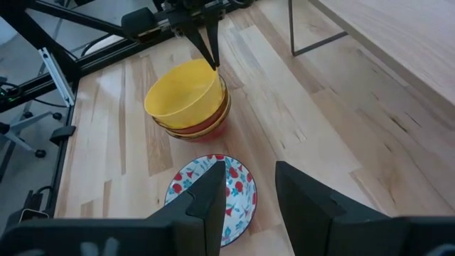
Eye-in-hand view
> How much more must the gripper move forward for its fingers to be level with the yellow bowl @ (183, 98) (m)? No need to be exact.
Measured along the approach axis, the fingertips are short of the yellow bowl @ (183, 98) by 0.28 meters.
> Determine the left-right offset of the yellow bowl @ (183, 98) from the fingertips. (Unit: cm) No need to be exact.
The lateral shift required before the jaws line up with the yellow bowl @ (183, 98) is 9 centimeters to the left.
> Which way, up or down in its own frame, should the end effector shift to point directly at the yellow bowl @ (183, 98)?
To aim directly at the yellow bowl @ (183, 98), the end effector must shift, in its own frame, down.
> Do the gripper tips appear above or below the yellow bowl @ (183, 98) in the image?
The gripper tips appear below the yellow bowl @ (183, 98) in the image.
